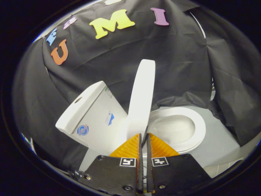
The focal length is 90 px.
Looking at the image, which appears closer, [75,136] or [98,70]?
[75,136]

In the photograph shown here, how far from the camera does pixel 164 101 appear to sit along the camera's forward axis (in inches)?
44.39

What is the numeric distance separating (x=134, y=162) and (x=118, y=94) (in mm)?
1110

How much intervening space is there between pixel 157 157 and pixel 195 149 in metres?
0.751

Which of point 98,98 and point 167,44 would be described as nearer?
point 98,98

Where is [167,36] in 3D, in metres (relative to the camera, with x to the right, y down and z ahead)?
(0.323, -0.684, 0.579)

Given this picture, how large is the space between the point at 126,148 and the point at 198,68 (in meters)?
1.041

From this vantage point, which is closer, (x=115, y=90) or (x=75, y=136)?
(x=75, y=136)

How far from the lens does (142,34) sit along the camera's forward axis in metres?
0.593

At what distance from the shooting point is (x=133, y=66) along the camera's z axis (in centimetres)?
86.3

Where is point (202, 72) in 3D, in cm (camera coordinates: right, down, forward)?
(77.6, -33.8, 67.6)

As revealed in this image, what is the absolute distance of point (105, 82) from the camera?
101.3 centimetres

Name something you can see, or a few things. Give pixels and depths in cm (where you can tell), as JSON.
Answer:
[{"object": "tank", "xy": [95, 117], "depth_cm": 36.5}, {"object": "white toilet lid", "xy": [142, 92]}, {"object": "open seat ring", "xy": [198, 127]}, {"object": "grey floor", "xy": [220, 144]}]

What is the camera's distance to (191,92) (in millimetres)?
939

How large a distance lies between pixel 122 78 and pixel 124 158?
971 millimetres

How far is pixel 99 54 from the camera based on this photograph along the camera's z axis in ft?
2.466

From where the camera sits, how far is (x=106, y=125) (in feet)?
1.358

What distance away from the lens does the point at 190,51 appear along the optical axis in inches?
24.11
